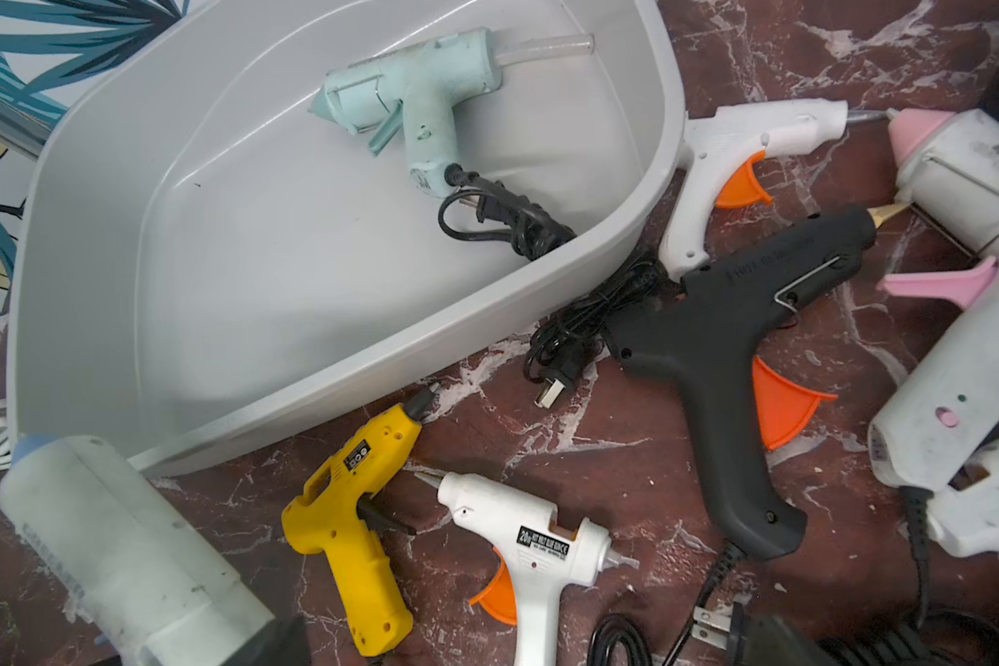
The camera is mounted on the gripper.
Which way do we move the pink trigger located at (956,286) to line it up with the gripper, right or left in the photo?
left
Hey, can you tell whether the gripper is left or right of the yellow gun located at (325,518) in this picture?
right
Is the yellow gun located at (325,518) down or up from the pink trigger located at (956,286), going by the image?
down
